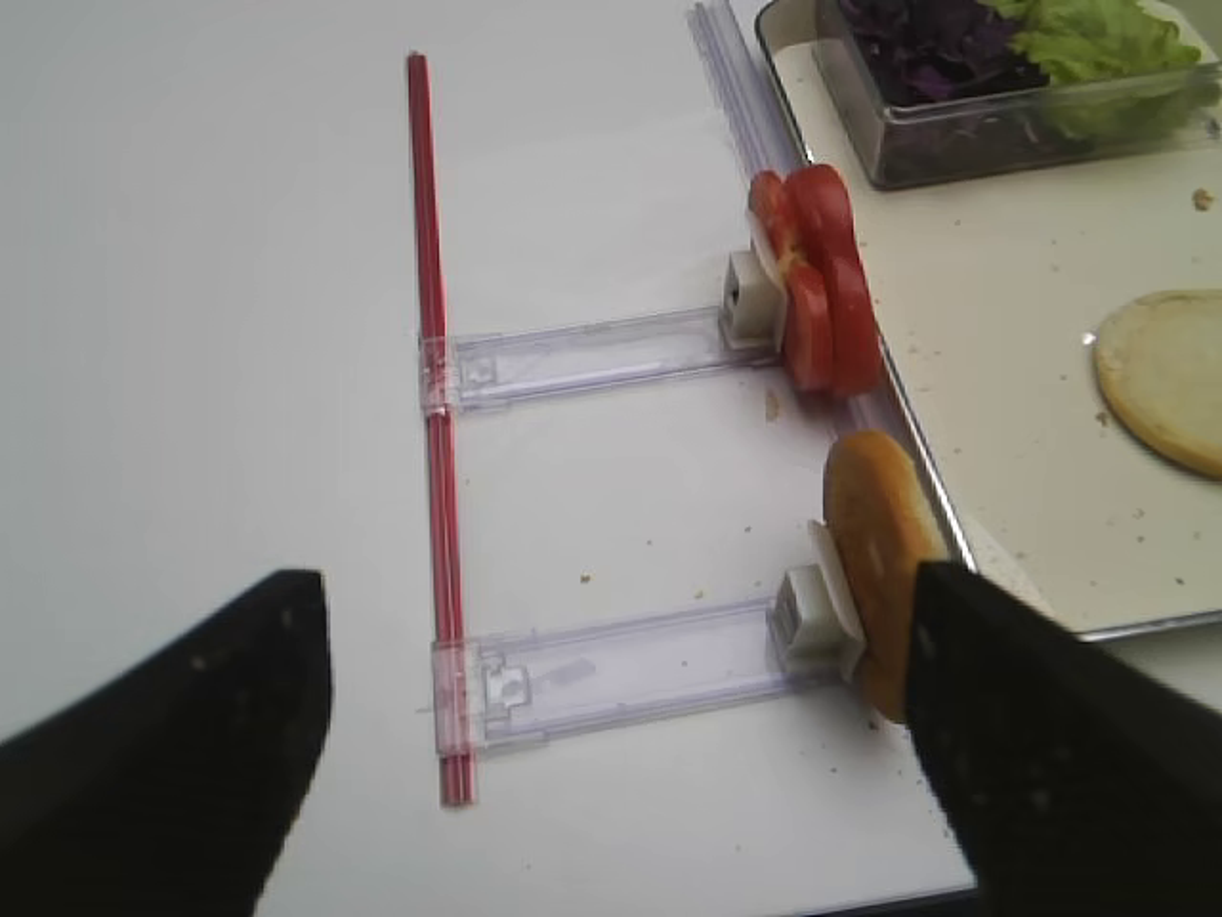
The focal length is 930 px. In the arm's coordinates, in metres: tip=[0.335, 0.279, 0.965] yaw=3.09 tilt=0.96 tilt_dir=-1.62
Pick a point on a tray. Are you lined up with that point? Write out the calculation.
Tray: pixel (999, 272)
Spot straight below the gripper: (620, 865)
Offset right in the image ≈ 0.168 m
Offset up in the image ≈ 0.231 m
Image right, in the arm's axes = (cos(yaw), sin(yaw)) = (cos(3.09), sin(3.09)) = (-0.999, 0.052)
Image up, in the arm's axes = (-sin(yaw), cos(yaw)) = (-0.052, -0.999)
Move = offset right × image right + offset up × image up = 0.168 × (-0.999, 0.052) + 0.231 × (-0.052, -0.999) = (-0.180, -0.222) m
Goal = tip + move = (0.335, 0.279) + (-0.180, -0.222) = (0.155, 0.057) m
Length of the move = √((-0.180)² + (-0.222)²) = 0.286 m
Lined up (within 0.02 m)? 0.286 ≥ 0.02, so no
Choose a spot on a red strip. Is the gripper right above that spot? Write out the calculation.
Red strip: pixel (443, 505)
Spot straight below the gripper: (620, 865)
Offset right in the image ≈ -0.064 m
Offset up in the image ≈ 0.123 m
Image right, in the arm's axes = (cos(yaw), sin(yaw)) = (cos(3.09), sin(3.09)) = (-0.999, 0.052)
Image up, in the arm's axes = (-sin(yaw), cos(yaw)) = (-0.052, -0.999)
Move = offset right × image right + offset up × image up = -0.064 × (-0.999, 0.052) + 0.123 × (-0.052, -0.999) = (0.058, -0.126) m
Goal = tip + move = (0.335, 0.279) + (0.058, -0.126) = (0.393, 0.153) m
Length of the move = √(0.058² + (-0.126)²) = 0.139 m
Lined up (within 0.02 m)? 0.139 ≥ 0.02, so no
